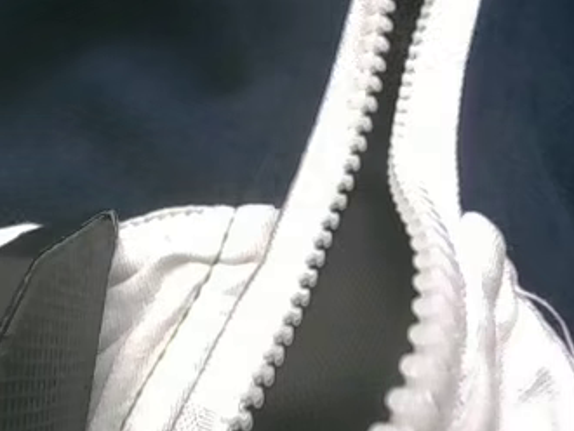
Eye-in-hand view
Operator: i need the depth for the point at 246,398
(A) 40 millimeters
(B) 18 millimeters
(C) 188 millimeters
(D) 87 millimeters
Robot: (D)
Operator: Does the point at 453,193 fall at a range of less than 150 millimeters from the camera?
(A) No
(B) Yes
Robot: (B)
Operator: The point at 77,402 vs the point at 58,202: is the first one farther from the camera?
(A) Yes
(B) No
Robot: (B)
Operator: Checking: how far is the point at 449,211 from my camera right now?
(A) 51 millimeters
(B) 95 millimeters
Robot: (B)
